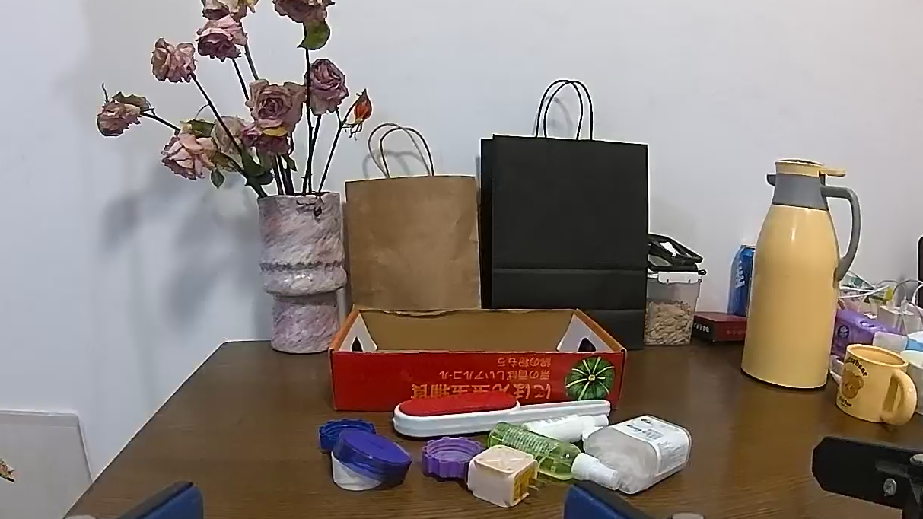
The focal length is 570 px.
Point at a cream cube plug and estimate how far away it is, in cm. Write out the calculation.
Position in the image: (503, 479)
Endpoints: (489, 503), (512, 448)
Apparent size = sqrt((512 - 489)^2 + (503 - 448)^2) = 60 px
Actual size: about 4.9 cm
Depth = focal length * actual size / apparent size = 570 * 4.9 / 60 = 46.5 cm
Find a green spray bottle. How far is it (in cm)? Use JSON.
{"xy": [552, 459], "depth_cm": 46.6}
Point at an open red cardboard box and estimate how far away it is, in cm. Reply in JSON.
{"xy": [476, 371], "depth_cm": 61.2}
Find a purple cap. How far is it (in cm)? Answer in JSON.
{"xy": [450, 456], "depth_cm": 48.0}
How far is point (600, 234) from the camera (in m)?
0.814
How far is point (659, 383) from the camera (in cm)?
69.4
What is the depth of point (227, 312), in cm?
96.9
